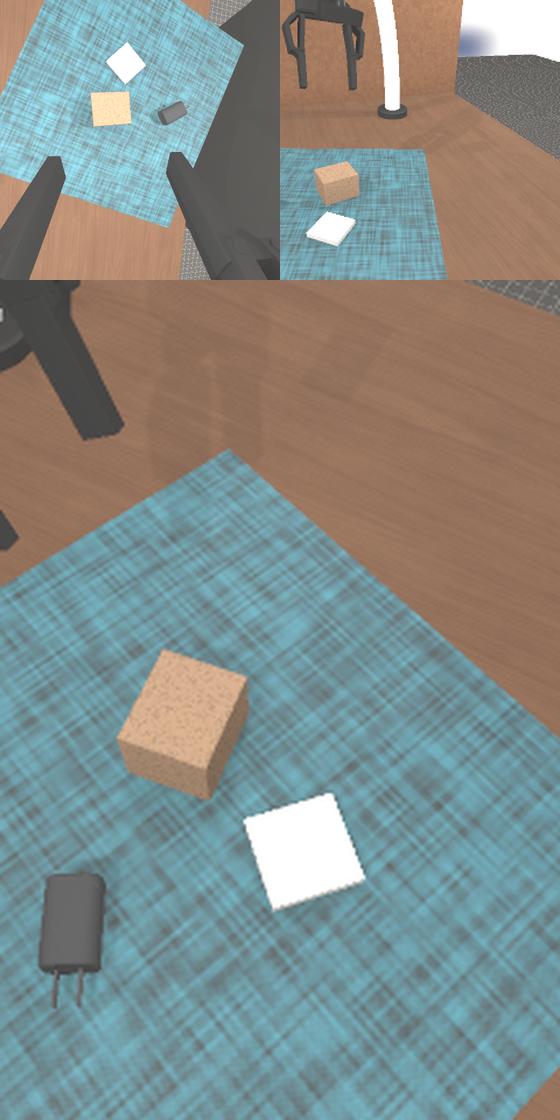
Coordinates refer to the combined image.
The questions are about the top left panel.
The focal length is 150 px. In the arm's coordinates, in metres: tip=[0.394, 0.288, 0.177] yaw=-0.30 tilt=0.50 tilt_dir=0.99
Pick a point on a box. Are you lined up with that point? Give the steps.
Box: pixel (110, 108)
Spot straight below the gripper: (101, 143)
Gap right in the image ≈ 0.013 m
Gap up in the image ≈ 0.060 m
Image right, in the arm's axes = (cos(yaw), sin(yaw)) = (cos(-0.30), sin(-0.30)) = (0.955, -0.296)
Image up, in the arm's axes = (-sin(yaw), cos(yaw)) = (0.296, 0.955)
Move = gap right · image right + gap up · image up = 0.013 · (0.955, -0.296) + 0.060 · (0.296, 0.955) = (0.030, 0.053) m
Goal = tip + move = (0.394, 0.288) + (0.030, 0.053) = (0.424, 0.341) m
Length of the move = √(0.030² + 0.053²) = 0.061 m
Lined up (within 0.02 m)? 0.061 ≥ 0.02, so no
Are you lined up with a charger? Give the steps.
Charger: pixel (173, 112)
Spot straight below the gripper: (101, 143)
Gap right in the image ≈ 0.137 m
Gap up in the image ≈ 0.055 m
Image right, in the arm's axes = (cos(yaw), sin(yaw)) = (cos(-0.30), sin(-0.30)) = (0.955, -0.296)
Image up, in the arm's axes = (-sin(yaw), cos(yaw)) = (0.296, 0.955)
Move = gap right · image right + gap up · image up = 0.137 · (0.955, -0.296) + 0.055 · (0.296, 0.955) = (0.147, 0.012) m
Goal = tip + move = (0.394, 0.288) + (0.147, 0.012) = (0.541, 0.300) m
Length of the move = √(0.147² + 0.012²) = 0.147 m
Lined up (within 0.02 m)? 0.147 ≥ 0.02, so no
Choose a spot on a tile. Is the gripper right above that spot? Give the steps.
Tile: pixel (126, 63)
Spot straight below the gripper: (101, 143)
Gap right in the image ≈ 0.051 m
Gap up in the image ≈ 0.151 m
Image right, in the arm's axes = (cos(yaw), sin(yaw)) = (cos(-0.30), sin(-0.30)) = (0.955, -0.296)
Image up, in the arm's axes = (-sin(yaw), cos(yaw)) = (0.296, 0.955)
Move = gap right · image right + gap up · image up = 0.051 · (0.955, -0.296) + 0.151 · (0.296, 0.955) = (0.093, 0.129) m
Goal = tip + move = (0.394, 0.288) + (0.093, 0.129) = (0.487, 0.417) m
Length of the move = √(0.093² + 0.129²) = 0.159 m
Lined up (within 0.02 m)? 0.159 ≥ 0.02, so no
